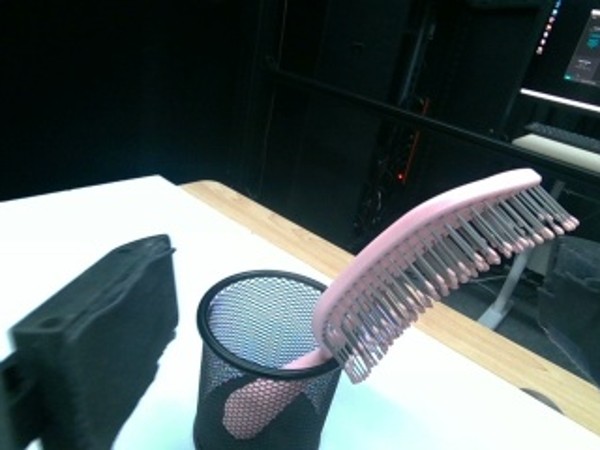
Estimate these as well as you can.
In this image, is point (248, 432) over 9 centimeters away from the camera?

yep

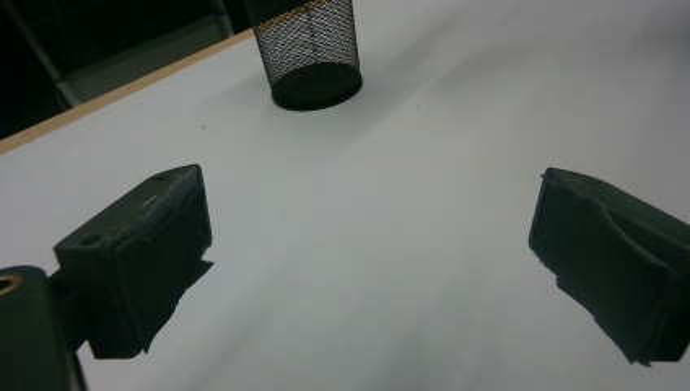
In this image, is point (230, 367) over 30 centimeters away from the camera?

nope

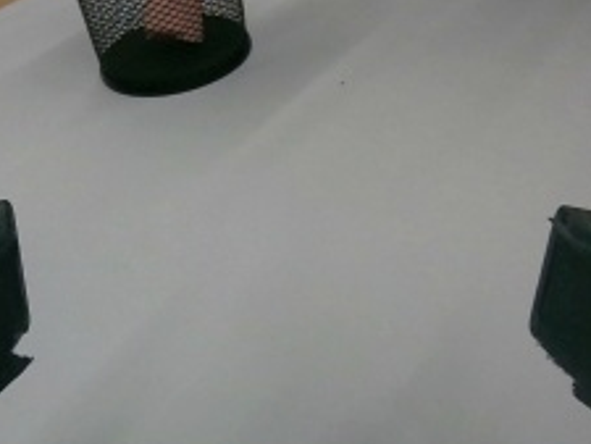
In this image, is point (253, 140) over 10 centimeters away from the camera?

yep

